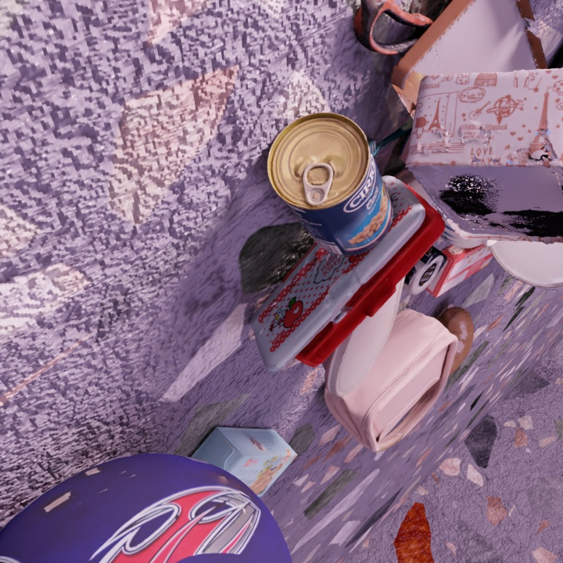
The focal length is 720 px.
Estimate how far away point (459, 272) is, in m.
1.048
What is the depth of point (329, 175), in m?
0.521
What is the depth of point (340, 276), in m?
0.607
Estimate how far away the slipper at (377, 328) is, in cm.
77.2
